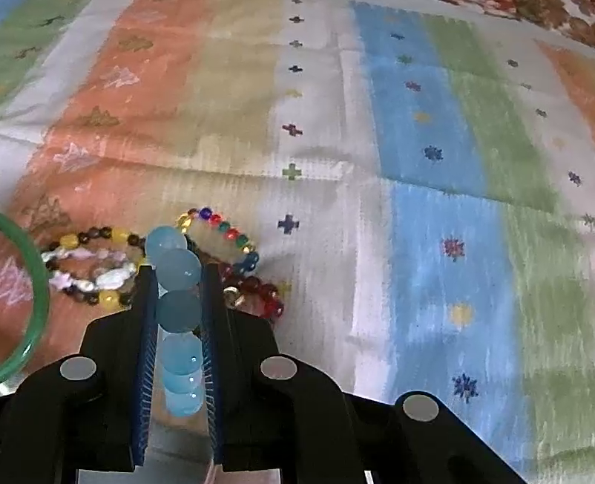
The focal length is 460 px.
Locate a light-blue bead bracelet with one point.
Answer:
(176, 268)

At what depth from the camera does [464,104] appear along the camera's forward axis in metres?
0.500

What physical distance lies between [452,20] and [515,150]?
0.302 meters

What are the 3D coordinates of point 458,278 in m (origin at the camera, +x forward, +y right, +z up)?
(0.351, 0.130, -0.032)

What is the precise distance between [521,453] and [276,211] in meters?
0.269

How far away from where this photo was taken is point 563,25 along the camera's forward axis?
709mm

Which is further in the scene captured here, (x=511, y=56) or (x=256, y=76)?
(x=511, y=56)

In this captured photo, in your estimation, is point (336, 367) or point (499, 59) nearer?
point (336, 367)

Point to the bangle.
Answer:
[33, 283]

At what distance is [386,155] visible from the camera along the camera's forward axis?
422 millimetres

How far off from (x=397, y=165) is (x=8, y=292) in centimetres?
34.6

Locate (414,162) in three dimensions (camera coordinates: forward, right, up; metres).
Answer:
(0.422, 0.113, 0.071)

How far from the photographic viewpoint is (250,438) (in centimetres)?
7.3

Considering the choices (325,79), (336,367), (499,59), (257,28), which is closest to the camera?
(336,367)

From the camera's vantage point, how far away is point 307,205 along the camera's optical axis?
369mm

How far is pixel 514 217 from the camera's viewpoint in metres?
0.400

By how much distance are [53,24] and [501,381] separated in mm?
644

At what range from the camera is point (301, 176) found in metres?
0.386

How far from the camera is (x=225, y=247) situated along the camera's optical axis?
339mm
